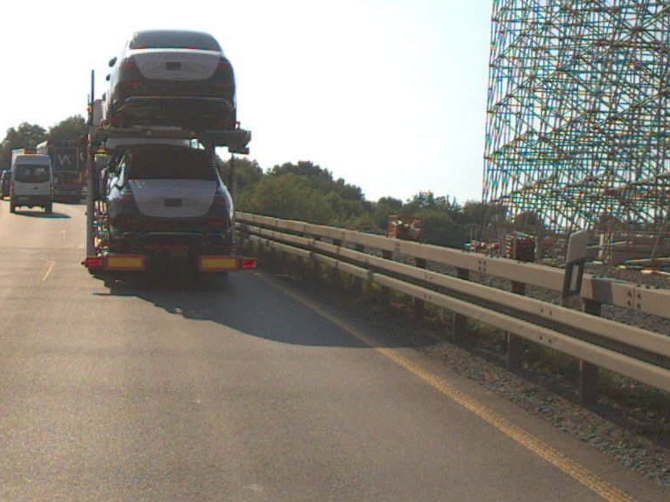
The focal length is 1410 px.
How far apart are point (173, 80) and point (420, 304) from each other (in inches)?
215

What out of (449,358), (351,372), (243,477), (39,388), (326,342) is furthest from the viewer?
(326,342)

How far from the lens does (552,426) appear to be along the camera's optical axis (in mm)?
9284

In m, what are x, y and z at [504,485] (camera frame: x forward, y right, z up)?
(7.44, 0.85, -1.14)

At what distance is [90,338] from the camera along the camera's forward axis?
13.8m

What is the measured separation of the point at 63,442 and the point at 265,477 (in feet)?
4.76

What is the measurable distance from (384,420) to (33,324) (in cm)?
675

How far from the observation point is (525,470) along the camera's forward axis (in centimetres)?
789

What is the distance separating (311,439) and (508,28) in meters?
52.6

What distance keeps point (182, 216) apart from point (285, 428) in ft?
36.9

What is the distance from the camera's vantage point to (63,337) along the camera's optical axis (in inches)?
545

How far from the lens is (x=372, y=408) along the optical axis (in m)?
10.00

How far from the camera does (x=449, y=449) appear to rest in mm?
8416

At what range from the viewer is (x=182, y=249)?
21.9 metres

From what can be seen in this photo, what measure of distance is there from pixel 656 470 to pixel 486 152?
188 feet

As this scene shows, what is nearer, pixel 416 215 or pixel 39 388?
pixel 39 388

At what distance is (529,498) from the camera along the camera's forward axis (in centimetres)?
716

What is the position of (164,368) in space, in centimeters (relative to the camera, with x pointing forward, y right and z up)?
(1162, -141, -93)

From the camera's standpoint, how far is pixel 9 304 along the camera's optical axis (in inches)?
683

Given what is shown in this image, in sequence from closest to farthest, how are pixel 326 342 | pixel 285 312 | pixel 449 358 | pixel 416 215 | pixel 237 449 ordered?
pixel 237 449 → pixel 449 358 → pixel 326 342 → pixel 285 312 → pixel 416 215

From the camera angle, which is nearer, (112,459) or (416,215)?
(112,459)

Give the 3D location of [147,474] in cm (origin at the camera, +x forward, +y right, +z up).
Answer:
(739, -98, -111)

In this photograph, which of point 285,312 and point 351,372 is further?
point 285,312
